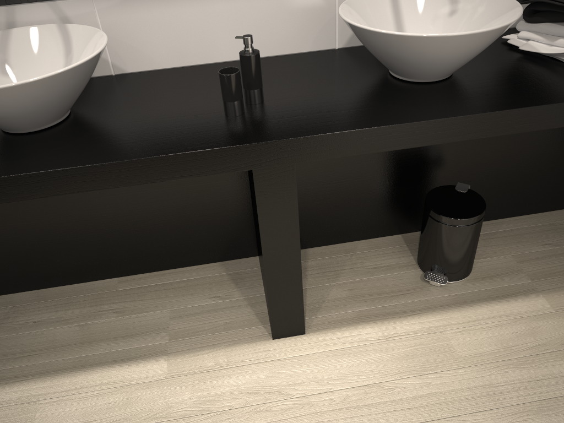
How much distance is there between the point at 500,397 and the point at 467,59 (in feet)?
3.57

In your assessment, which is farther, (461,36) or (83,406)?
(83,406)

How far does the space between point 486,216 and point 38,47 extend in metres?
1.99

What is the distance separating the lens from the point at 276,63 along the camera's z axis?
182cm

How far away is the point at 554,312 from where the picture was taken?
1856 millimetres

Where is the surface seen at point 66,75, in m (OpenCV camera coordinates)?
(-0.58, -0.32, 1.32)

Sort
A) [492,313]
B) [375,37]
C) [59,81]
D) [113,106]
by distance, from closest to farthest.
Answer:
1. [59,81]
2. [375,37]
3. [113,106]
4. [492,313]

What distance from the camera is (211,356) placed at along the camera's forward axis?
1.79m

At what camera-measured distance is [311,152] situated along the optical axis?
4.54 feet

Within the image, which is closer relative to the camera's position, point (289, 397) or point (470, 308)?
point (289, 397)

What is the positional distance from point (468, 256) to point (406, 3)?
994 millimetres

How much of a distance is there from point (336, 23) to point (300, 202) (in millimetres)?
733

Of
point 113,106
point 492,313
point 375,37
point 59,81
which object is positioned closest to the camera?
point 59,81

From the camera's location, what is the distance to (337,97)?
1.54 meters

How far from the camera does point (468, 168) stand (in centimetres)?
211

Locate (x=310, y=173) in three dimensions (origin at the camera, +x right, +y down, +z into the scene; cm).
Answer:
(12, -9, 200)

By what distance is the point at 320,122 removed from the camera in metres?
1.42

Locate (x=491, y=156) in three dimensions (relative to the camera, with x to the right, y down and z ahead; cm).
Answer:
(90, -17, 209)

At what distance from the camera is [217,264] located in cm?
219

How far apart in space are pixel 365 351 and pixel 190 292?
2.50 ft

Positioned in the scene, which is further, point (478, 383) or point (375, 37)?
point (478, 383)

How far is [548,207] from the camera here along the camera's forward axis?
7.62 feet

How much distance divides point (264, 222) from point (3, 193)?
73cm
